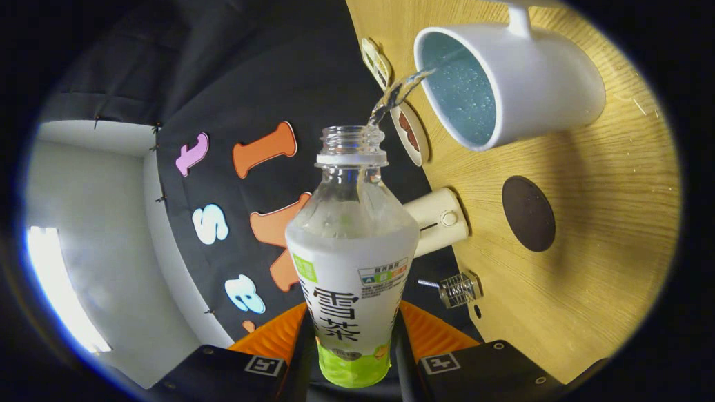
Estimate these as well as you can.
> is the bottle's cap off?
Yes, the cap is off the bottle.
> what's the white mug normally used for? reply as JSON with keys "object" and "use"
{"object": "white mug", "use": "holding drinks"}
> Does the dark round coaster at (528, 214) or the surface at (448, 105) sit farther from the camera? Use a full sentence.
Of the dark round coaster at (528, 214) and the surface at (448, 105), the more distant from the viewpoint is the dark round coaster at (528, 214).
> At what distance from the camera does the surface at (359, 267) appear? Round it. Use a full sentence.
The camera is separated from the surface at (359, 267) by 8 cm.
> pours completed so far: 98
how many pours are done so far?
98 pours have been completed so far.
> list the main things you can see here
I can see a plastic bottle with a green and white label, a white mug, a dark oval spot on a wooden surface, a cream-colored object, a small metal object, colorful letters on a black backdrop, and the gripper's orange and black fingers.
